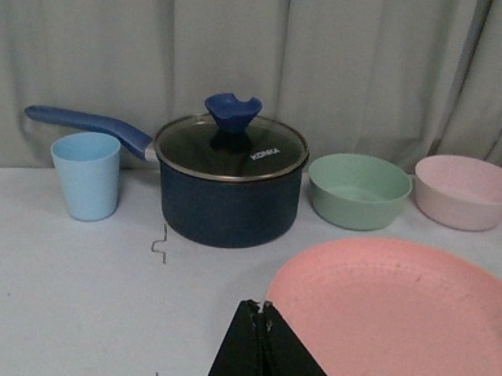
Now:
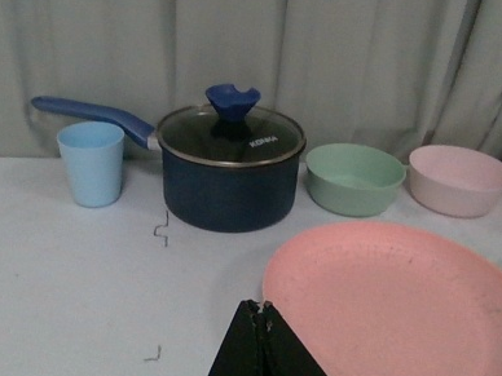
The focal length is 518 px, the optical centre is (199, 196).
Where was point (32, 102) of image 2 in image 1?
[26, 112]
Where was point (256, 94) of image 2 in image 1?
[258, 104]
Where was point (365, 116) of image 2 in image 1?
[369, 126]
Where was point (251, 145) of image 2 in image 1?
[252, 158]
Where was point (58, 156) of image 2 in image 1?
[53, 167]
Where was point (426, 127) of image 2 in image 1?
[432, 136]
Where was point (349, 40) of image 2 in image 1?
[354, 48]
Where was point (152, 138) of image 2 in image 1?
[149, 150]
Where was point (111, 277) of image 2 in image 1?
[107, 296]
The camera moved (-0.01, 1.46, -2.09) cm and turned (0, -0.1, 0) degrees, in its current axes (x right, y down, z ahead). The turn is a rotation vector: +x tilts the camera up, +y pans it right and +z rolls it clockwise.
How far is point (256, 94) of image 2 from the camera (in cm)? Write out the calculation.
In image 1: (258, 104)
Lens distortion: small
Without the rotation = (258, 104) rotated by (0, 0.1, 0) degrees = (259, 104)
Shift in y = 104 − 94 = 10 px
Pixels from centre = 104 − 196 = -92 px
Depth = (focal length × move down − pixels from centre × move ahead) ÷ shift = (518 × 1.46 − (-92) × (-2.09)) ÷ 10 = (756.28 − 192.28) ÷ 10 = 564 ÷ 10 = 56.4 cm
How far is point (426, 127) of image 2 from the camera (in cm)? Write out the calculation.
In image 1: (432, 136)
Lens distortion: small
Without the rotation = (432, 136) rotated by (0, 0.1, 0) degrees = (433, 136)
Shift in y = 136 − 127 = 9 px, too small to triangulate
Depth by eye ≈ 67.5 cm
